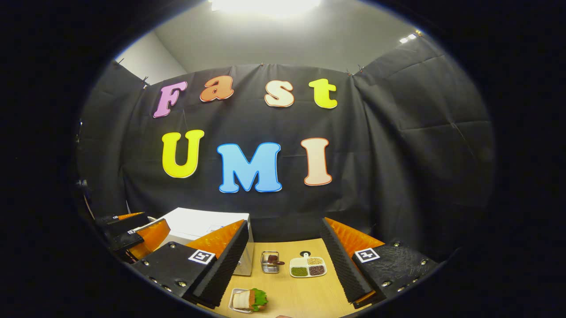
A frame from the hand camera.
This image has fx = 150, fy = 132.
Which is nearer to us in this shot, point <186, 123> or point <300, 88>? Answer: point <186, 123>
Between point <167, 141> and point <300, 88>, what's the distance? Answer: My estimate is 923 mm.
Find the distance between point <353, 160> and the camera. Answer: Point <353, 160> sits about 770 mm away.
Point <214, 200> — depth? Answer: Roughly 705 mm from the viewpoint.
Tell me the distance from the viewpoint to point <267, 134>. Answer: The camera is 766 mm from point <267, 134>.
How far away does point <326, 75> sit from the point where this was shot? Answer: Approximately 811 mm.
